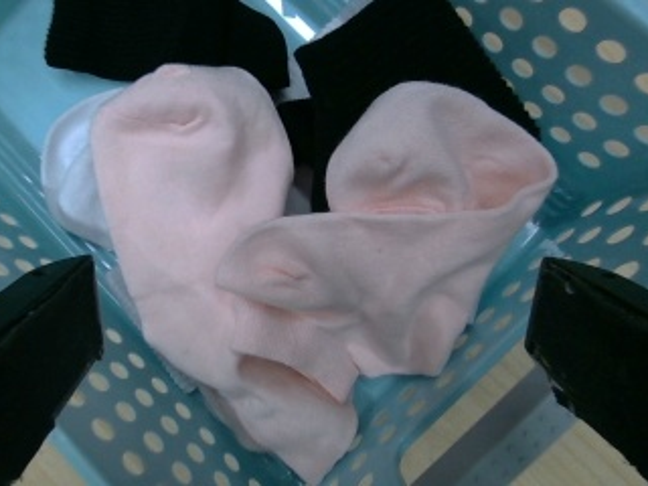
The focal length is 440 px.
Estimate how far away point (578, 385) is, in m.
0.076
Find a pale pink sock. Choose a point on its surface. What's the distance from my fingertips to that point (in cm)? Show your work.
Where the fingertips would meet: pixel (309, 268), depth ≈ 11.2 cm
Pale pink sock: pixel (369, 272), depth ≈ 15.6 cm
Ahead = object depth - fingertip depth = 15.6 - 11.2 = 4.4 cm
Right of the fingertips ≈ 2.5 cm
Down from the fingertips ≈ 0.4 cm
Straight-line distance = √(ahead² + right² + down²) = √(4.4² + 2.5² + 0.4²) = 5.1 cm
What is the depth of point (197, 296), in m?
0.171
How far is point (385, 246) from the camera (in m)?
0.150
